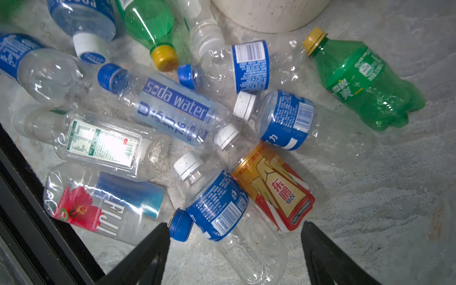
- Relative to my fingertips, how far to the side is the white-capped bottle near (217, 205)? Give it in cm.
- 1.6 centimetres left
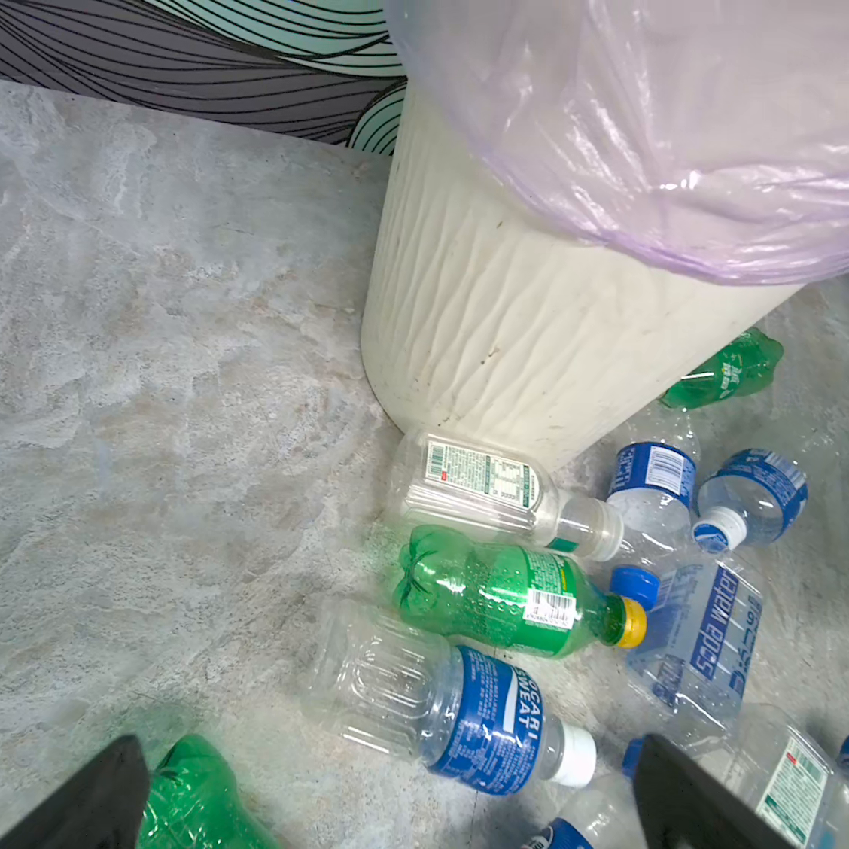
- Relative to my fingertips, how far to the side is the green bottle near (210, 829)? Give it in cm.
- 7.6 centimetres left
